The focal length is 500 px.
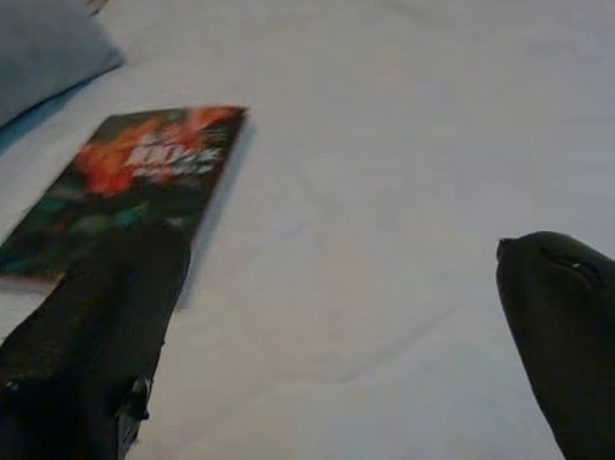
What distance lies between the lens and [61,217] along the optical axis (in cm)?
35.9

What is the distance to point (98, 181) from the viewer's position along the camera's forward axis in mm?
383

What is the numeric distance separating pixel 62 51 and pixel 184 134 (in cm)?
19.7

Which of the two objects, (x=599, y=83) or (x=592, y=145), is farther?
(x=599, y=83)

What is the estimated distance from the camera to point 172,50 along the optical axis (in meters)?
0.58

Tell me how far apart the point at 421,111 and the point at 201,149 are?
7.55 inches

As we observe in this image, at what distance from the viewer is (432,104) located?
0.43m

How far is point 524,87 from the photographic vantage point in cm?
43.6

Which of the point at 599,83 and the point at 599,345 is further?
the point at 599,83

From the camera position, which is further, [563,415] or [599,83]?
[599,83]

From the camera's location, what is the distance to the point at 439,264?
12.05 inches

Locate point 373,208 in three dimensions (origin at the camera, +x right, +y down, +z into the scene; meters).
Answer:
(0.046, -0.015, 0.347)

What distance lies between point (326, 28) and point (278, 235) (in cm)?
34.1

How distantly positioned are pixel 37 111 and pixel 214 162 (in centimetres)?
24.6

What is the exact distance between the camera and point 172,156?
1.293ft

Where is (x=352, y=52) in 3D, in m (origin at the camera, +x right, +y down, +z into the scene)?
(0.048, -0.189, 0.521)

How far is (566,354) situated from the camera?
7.7cm
